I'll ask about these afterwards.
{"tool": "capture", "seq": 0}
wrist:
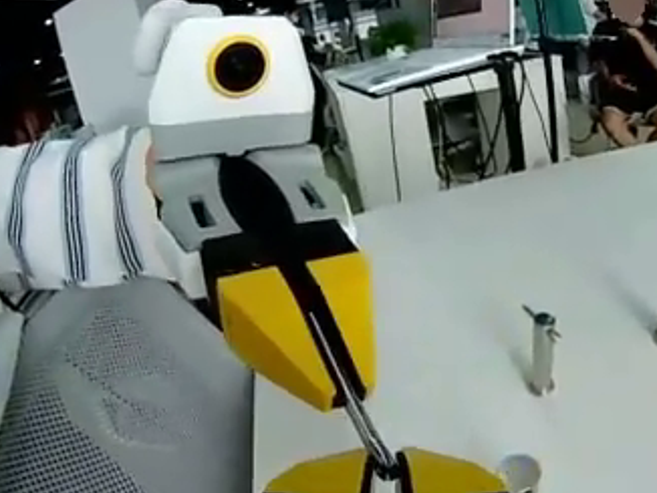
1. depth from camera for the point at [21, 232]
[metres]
0.26
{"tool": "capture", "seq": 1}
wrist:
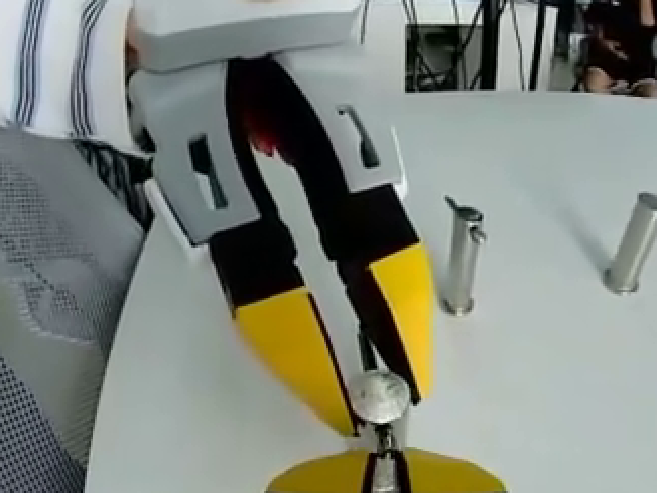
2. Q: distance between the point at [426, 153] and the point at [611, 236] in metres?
0.18
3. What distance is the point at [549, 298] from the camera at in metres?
0.23
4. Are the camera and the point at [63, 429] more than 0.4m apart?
nope
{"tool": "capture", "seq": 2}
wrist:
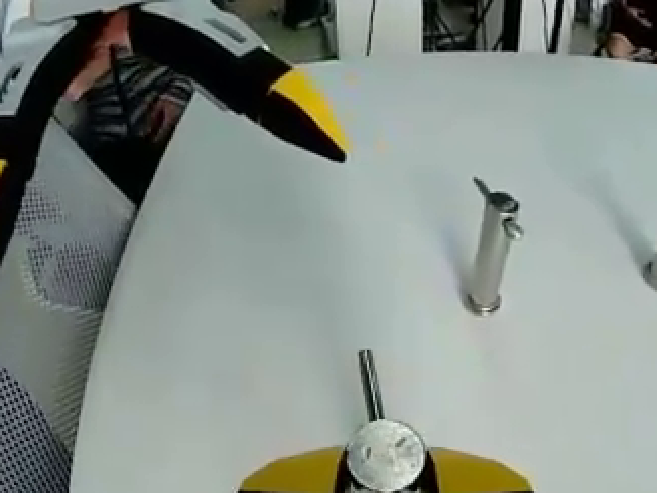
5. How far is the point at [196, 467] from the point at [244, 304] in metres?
0.09
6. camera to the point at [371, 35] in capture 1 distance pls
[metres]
1.76
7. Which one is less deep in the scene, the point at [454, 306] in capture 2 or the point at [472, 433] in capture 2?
point at [472, 433] in capture 2
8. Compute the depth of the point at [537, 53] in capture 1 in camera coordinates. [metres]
1.63
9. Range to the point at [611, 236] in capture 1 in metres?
0.27
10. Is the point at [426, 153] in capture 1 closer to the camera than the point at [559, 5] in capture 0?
yep
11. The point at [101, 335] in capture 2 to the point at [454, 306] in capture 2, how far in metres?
0.19
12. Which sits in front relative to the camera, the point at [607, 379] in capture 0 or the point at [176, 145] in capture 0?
point at [176, 145] in capture 0
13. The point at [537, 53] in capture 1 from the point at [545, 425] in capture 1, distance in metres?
1.94
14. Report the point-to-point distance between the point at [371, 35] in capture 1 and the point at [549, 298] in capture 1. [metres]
1.83
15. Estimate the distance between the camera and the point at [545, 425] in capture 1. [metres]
0.17
